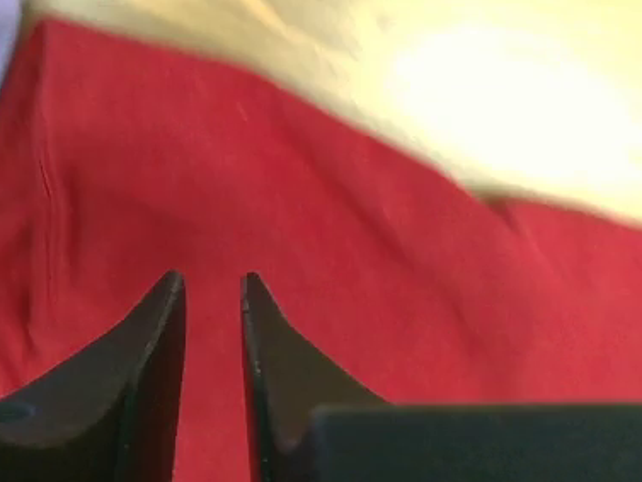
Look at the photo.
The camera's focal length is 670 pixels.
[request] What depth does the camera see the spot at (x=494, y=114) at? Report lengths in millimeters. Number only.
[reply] 189
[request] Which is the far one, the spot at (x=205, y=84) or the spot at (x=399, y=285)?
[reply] spot at (x=399, y=285)
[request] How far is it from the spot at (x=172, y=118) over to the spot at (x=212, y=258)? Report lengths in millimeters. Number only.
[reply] 40
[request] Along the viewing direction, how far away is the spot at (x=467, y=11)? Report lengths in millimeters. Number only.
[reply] 178
